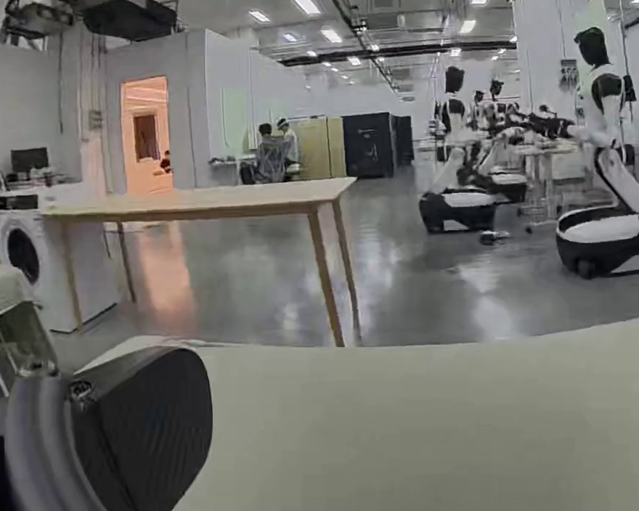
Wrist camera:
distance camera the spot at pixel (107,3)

508 centimetres

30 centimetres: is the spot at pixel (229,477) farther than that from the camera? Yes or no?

yes

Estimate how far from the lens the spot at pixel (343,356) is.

103 centimetres

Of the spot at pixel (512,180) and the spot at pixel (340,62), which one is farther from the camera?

the spot at pixel (340,62)

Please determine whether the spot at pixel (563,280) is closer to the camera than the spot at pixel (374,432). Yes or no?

no

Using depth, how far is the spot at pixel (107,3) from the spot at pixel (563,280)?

677 centimetres

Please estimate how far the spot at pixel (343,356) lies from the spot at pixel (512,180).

410 centimetres

